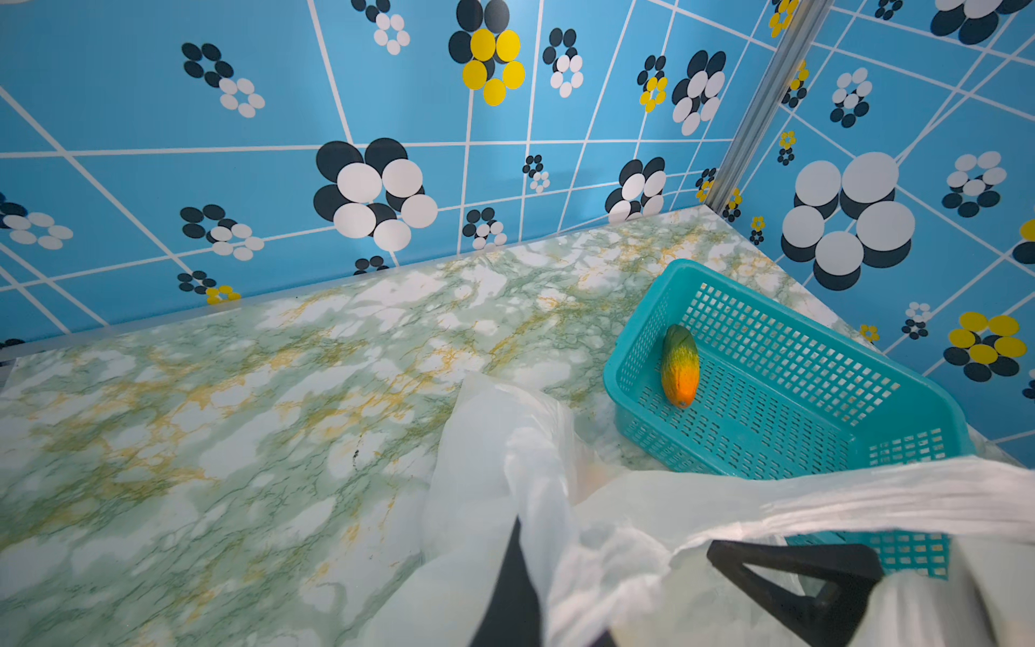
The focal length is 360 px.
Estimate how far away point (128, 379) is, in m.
0.41
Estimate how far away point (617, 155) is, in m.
0.66
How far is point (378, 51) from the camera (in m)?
0.41
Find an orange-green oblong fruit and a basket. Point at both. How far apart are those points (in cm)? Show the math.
Orange-green oblong fruit: at (681, 360), depth ≈ 46.4 cm
Basket: at (803, 405), depth ≈ 49.8 cm
Gap in the image plane ≈ 19.2 cm
Depth gap = 49.8 − 46.4 = 3.4 cm
Total distance = √(gap in the image plane² + depth gap²) = √(19.2² + 3.4²) = 19.5 cm
